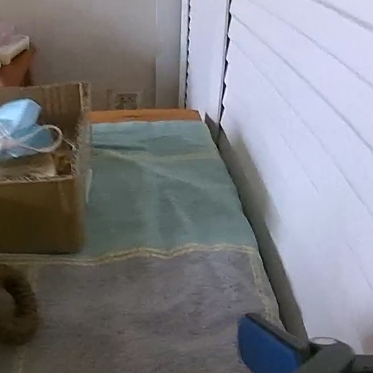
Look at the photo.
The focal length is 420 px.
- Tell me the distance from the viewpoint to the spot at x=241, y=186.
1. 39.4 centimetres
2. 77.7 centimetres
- 1
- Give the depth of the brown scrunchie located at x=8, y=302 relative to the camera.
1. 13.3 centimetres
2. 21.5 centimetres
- 2
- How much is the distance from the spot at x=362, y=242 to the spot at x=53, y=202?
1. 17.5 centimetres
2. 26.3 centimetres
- 1
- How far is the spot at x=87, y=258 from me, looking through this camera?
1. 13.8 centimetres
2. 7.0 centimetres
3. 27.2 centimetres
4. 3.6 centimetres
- 3
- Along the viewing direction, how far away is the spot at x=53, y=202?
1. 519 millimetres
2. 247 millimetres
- 2
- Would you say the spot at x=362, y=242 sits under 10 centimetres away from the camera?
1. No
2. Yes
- 1
